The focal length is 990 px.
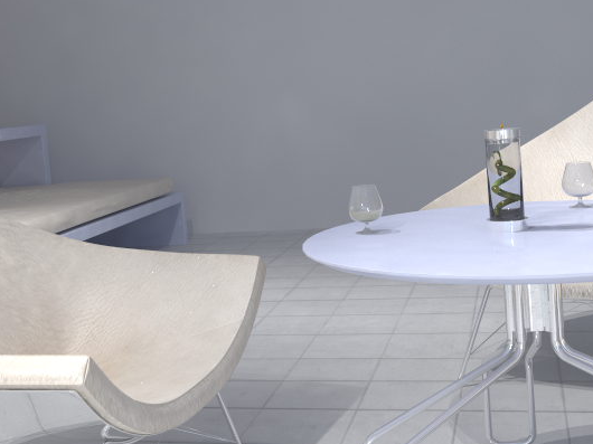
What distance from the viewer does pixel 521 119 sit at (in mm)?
5563

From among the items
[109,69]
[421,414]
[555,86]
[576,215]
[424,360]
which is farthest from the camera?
[109,69]

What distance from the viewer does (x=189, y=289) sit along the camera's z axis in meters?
2.17

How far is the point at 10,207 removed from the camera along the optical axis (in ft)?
14.6

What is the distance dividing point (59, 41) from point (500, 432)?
4.48 meters

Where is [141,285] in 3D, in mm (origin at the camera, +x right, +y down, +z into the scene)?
(-347, 143, 2208)

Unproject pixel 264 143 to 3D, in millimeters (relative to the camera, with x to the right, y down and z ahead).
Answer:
(-190, -466, 5885)

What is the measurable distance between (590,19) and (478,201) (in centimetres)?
286

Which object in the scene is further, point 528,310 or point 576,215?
point 576,215

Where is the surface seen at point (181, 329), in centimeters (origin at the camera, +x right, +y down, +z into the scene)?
(-24, 23, 209)

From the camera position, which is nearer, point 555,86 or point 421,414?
point 421,414

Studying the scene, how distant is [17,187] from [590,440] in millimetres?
4099

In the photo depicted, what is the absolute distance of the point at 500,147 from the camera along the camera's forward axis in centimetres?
182

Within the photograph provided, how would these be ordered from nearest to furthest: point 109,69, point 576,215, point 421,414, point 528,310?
1. point 528,310
2. point 576,215
3. point 421,414
4. point 109,69

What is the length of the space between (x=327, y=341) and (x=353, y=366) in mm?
312

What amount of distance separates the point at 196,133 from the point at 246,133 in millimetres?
316

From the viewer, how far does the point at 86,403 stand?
144 cm

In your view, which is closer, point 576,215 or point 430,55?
point 576,215

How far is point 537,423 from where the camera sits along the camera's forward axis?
2.40m

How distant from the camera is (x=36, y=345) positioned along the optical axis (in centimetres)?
208

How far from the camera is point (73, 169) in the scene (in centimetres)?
617

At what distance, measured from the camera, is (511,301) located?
1842 millimetres

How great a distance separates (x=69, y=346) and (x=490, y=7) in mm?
3989
